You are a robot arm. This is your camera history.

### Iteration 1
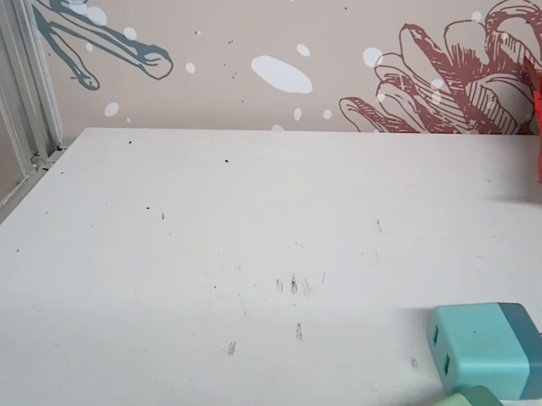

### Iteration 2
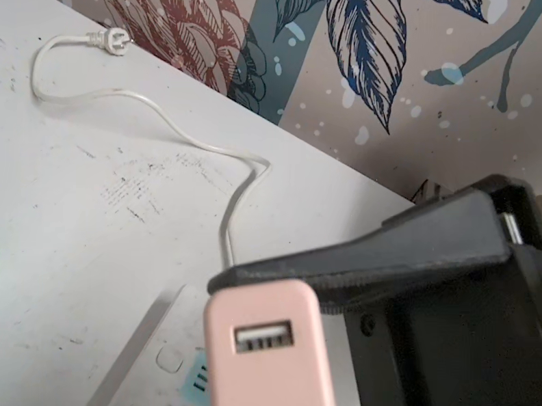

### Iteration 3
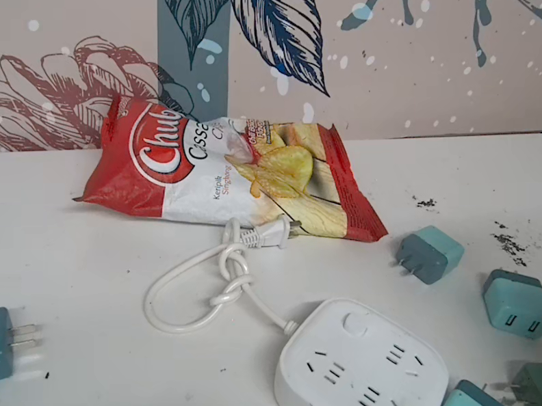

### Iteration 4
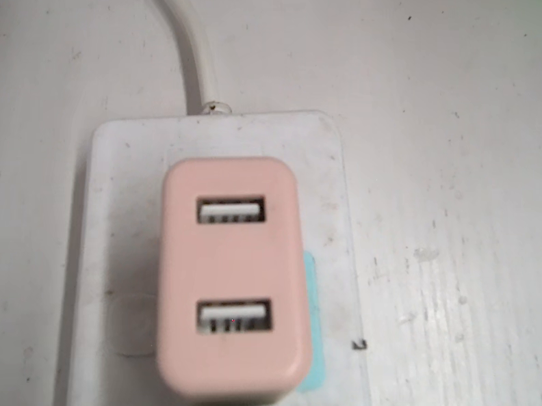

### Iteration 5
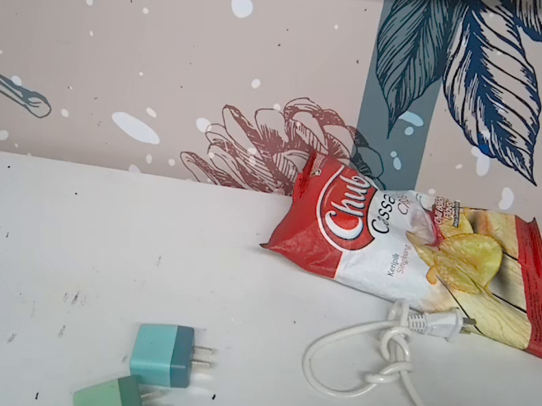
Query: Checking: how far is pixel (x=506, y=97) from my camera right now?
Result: About 54.9 centimetres.
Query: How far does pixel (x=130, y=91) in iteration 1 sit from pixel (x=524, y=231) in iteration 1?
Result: About 38.8 centimetres.
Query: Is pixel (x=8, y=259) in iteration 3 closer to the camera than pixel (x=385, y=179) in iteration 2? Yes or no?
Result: Yes.
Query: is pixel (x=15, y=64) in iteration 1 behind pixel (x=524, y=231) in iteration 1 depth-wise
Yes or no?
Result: Yes.
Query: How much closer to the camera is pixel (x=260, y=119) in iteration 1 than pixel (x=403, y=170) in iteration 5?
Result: 9.9 centimetres.
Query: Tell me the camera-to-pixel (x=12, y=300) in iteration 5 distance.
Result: About 40.5 centimetres.
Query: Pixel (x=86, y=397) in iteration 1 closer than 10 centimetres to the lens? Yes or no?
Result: No.
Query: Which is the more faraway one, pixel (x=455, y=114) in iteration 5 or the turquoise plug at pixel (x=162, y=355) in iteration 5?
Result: Pixel (x=455, y=114) in iteration 5.
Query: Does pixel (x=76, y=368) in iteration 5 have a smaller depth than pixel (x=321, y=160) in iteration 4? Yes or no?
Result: No.
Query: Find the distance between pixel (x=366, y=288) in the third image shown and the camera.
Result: About 41.3 centimetres.
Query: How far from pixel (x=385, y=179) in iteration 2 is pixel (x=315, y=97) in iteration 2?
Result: About 15.0 centimetres.
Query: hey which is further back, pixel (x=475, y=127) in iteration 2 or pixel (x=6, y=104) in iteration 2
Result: Pixel (x=475, y=127) in iteration 2.
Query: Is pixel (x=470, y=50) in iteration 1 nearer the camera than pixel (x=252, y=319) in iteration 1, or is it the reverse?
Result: Pixel (x=252, y=319) in iteration 1.
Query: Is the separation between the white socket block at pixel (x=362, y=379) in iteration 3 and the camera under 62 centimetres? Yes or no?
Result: Yes.
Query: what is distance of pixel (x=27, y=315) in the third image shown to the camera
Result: About 33.1 centimetres.
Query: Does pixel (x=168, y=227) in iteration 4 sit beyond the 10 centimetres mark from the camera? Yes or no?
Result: No.
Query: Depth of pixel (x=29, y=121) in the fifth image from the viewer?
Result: About 59.6 centimetres.
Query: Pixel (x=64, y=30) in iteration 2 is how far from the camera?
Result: About 57.4 centimetres.
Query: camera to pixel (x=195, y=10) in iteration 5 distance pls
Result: About 51.9 centimetres.
